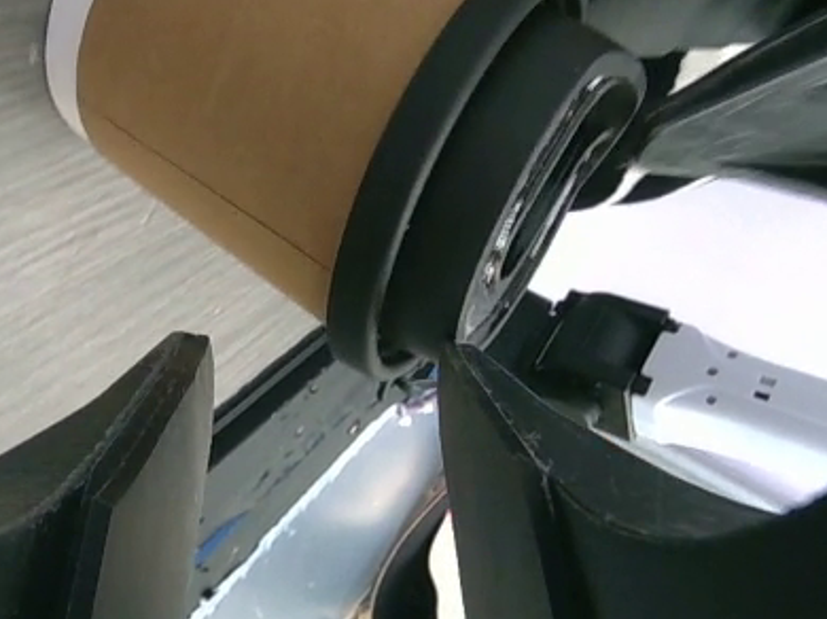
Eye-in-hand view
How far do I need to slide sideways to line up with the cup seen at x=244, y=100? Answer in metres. Left 0.013 metres.
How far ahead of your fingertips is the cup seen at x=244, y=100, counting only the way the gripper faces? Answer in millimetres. 31 millimetres.
